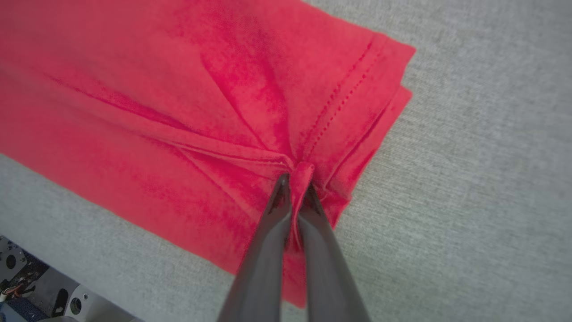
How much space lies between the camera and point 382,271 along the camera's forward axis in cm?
9.8

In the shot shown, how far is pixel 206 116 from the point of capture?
0.107 m

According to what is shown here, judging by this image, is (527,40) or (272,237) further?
(527,40)

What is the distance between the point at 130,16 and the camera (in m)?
0.112

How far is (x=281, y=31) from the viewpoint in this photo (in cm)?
10.1

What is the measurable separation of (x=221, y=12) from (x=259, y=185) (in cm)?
8.7

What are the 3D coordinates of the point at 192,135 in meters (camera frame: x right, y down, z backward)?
(-0.045, -0.012, -0.108)

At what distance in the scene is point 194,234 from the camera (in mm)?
112

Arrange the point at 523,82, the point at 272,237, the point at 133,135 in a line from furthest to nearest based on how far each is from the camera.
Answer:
the point at 133,135
the point at 523,82
the point at 272,237

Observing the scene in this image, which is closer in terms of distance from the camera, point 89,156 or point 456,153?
point 456,153

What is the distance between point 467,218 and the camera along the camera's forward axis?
0.092m

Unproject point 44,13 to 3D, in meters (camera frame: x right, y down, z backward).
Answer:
(-0.142, -0.086, -0.120)

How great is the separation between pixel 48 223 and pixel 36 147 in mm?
48

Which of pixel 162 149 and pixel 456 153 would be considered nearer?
pixel 456 153

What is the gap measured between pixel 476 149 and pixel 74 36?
210mm

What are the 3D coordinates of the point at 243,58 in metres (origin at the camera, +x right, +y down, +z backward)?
(-0.020, -0.049, -0.107)

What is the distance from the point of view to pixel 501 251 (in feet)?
0.296

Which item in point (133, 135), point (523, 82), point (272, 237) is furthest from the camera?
point (133, 135)

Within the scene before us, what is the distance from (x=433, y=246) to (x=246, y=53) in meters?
0.123

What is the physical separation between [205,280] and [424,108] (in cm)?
13.4

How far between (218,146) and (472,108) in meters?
0.115

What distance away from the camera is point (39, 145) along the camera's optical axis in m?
0.125

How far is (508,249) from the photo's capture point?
0.090 meters
